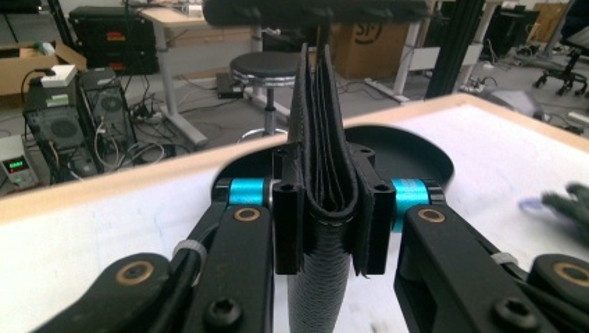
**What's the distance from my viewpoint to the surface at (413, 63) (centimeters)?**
210.6 centimeters

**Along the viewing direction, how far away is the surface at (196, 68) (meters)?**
1.740 meters

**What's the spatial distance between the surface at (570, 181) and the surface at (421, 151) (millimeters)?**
204 millimeters

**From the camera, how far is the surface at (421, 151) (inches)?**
16.1 inches

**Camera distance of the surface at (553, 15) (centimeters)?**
343.7 centimeters

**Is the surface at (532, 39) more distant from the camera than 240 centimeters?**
yes

